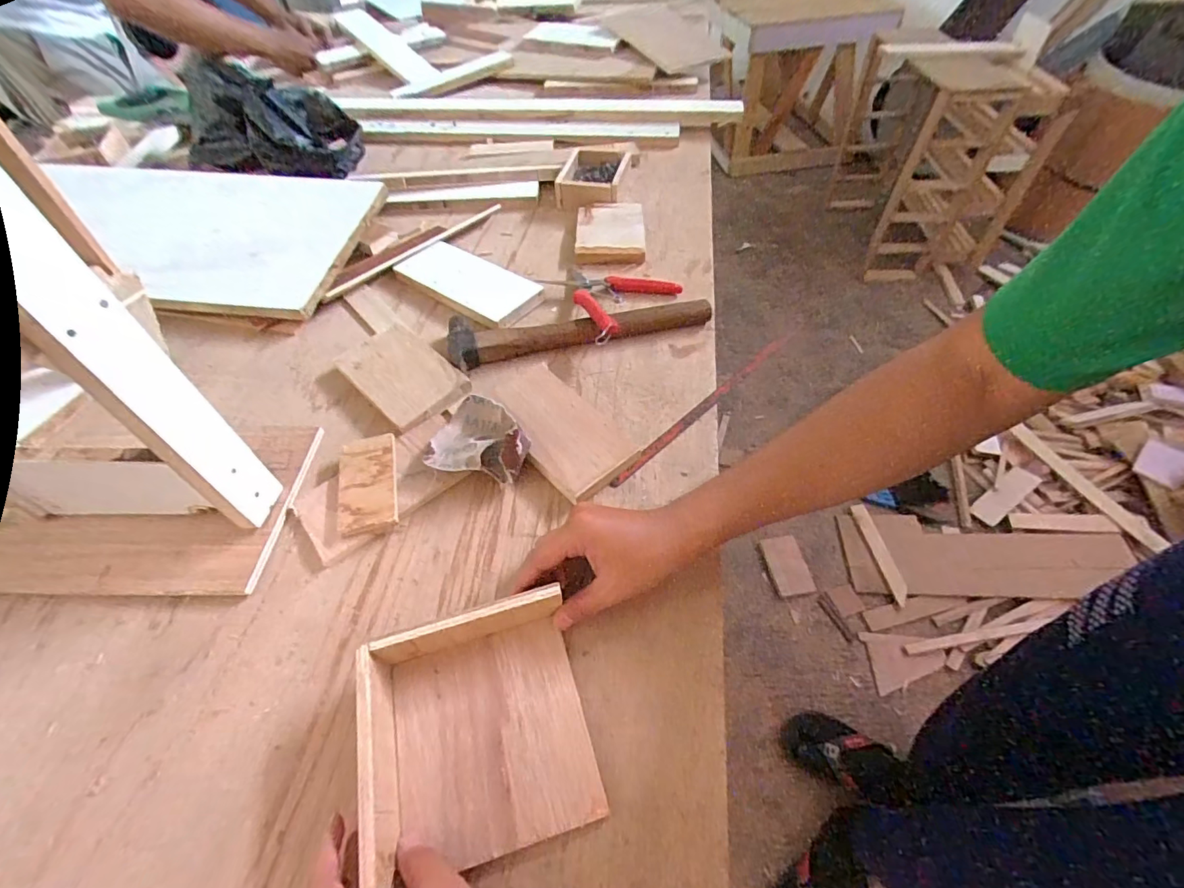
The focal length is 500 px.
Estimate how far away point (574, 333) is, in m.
0.572
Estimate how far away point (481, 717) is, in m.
0.302
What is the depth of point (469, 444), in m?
0.451
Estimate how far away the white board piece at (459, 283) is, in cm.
64.9
